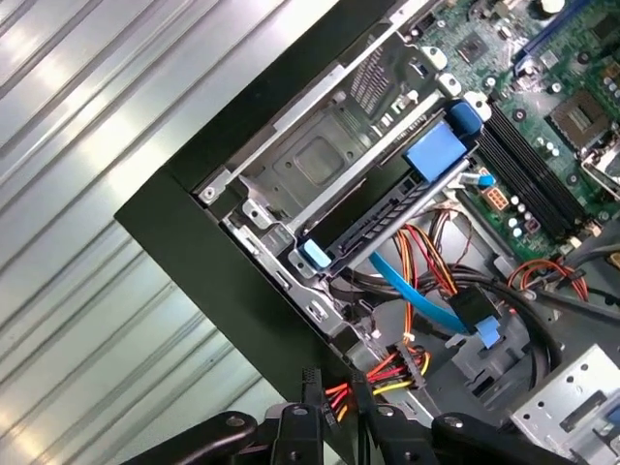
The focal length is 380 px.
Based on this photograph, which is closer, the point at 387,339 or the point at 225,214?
the point at 225,214

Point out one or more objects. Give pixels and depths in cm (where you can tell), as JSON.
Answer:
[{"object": "blue data cable", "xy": [410, 293]}, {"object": "disk", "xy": [379, 215], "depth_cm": 20.5}]

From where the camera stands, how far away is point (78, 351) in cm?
36.5

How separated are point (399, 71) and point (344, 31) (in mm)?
57

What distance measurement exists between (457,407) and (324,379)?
0.159 m

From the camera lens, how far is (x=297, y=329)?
0.619ft

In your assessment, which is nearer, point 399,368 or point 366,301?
point 399,368

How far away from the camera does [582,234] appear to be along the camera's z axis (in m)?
0.320

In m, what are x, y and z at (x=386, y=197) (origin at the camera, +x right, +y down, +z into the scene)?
(0.040, -0.022, 0.203)

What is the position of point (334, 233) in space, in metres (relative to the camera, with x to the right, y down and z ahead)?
(0.013, -0.002, 0.204)

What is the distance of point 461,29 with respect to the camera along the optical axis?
12.95 inches

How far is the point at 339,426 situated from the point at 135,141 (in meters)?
0.304

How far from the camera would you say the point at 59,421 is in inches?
14.48

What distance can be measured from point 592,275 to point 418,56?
0.948ft

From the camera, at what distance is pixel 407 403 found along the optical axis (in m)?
0.196

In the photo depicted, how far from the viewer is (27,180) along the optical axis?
0.354 m

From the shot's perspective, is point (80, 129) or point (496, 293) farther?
point (80, 129)

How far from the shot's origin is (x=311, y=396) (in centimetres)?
12.9
